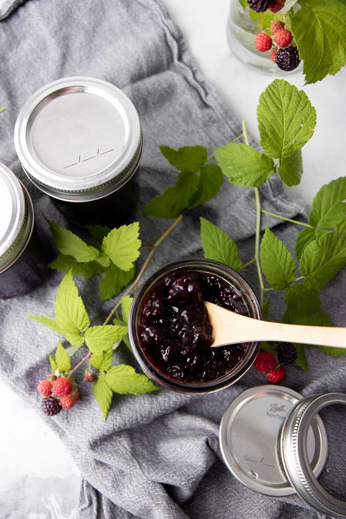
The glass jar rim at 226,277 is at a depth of 43.2 cm.
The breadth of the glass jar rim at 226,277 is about 7.8 cm.
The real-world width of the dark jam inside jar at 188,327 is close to 6.5 cm.
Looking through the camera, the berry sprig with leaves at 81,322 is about 44.1 cm away.
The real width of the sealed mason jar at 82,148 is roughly 7.6 cm.
